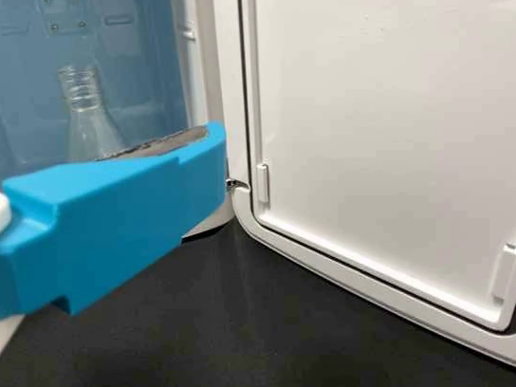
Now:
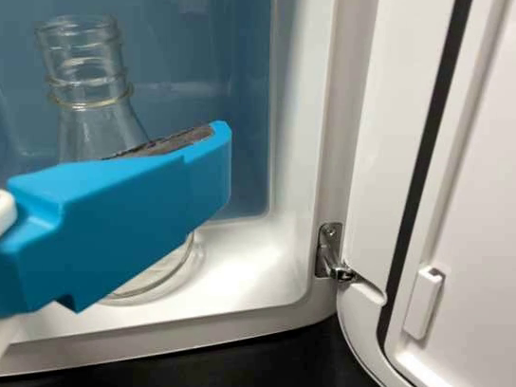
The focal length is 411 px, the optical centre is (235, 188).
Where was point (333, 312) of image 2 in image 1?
[235, 215]
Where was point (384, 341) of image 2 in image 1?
[253, 211]
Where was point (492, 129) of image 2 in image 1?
[265, 94]
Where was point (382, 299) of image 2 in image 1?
[248, 189]
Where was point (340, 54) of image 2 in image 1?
[206, 71]
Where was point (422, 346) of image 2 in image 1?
[269, 207]
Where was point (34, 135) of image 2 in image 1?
[30, 150]
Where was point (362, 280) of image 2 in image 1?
[240, 183]
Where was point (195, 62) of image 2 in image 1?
[138, 88]
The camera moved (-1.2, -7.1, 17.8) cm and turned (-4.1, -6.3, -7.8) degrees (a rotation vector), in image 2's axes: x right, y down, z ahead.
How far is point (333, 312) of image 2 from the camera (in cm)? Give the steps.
In image 1: (235, 215)
Lens distortion: small
Without the rotation = (235, 215) rotated by (4.1, 6.3, 7.8) degrees = (279, 189)
Shift in y = 189 - 312 = -123 px
Pixels from centre = 189 - 188 = 1 px
Depth = (focal length · move down - pixels from centre · move ahead) / shift = (411 · (-7.1) - 1 · 17.8) / (-123) = (-2918.1 - 17.8) / (-123) = -2935.9 / (-123) = 23.9 cm
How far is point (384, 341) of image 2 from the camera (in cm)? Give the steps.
In image 1: (253, 211)
Lens distortion: small
Without the rotation = (253, 211) rotated by (4.1, 6.3, 7.8) degrees = (297, 187)
Shift in y = 187 - 341 = -154 px
Pixels from centre = 187 - 188 = -1 px
Depth = (focal length · move down - pixels from centre · move ahead) / shift = (411 · (-7.1) - (-1) · 17.8) / (-154) = (-2918.1 - (-17.8)) / (-154) = -2900.3 / (-154) = 18.8 cm
